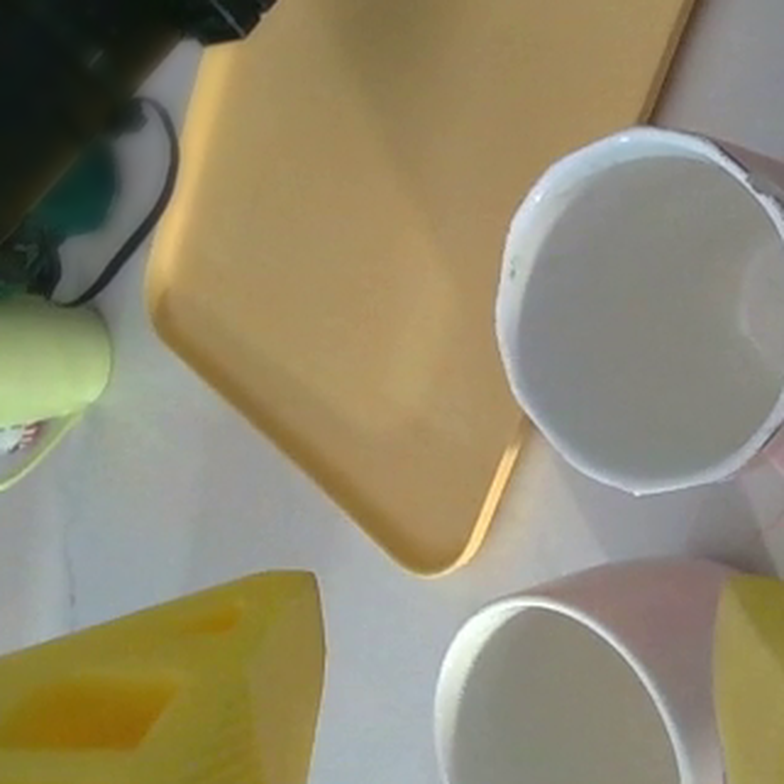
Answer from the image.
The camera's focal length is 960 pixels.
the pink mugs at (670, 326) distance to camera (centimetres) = 29
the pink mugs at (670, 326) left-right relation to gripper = right
